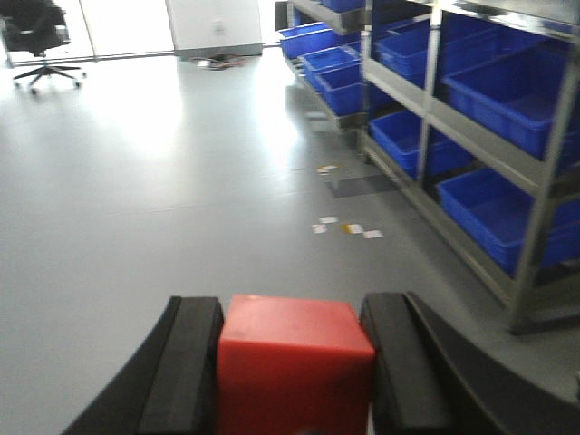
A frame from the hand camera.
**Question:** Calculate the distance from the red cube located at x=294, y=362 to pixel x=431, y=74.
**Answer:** 1.69 metres

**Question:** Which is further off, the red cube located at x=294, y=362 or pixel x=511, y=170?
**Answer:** pixel x=511, y=170

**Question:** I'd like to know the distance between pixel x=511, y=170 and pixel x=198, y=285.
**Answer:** 1.11 metres

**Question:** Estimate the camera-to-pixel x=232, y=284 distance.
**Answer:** 1.65 metres

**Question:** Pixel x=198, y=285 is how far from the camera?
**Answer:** 1.65 metres

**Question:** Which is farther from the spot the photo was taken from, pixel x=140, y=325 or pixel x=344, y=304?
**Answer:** pixel x=140, y=325

